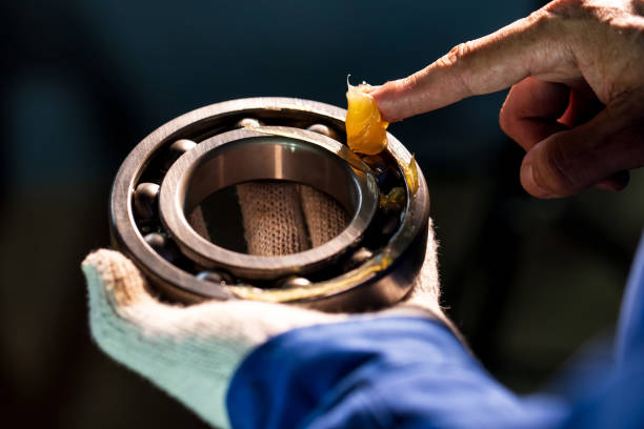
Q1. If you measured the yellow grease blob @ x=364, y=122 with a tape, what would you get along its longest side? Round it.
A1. 3 centimeters

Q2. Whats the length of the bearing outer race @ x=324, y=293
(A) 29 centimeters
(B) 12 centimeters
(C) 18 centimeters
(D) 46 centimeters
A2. (B)

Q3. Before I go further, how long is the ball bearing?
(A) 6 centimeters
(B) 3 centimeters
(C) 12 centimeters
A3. (C)

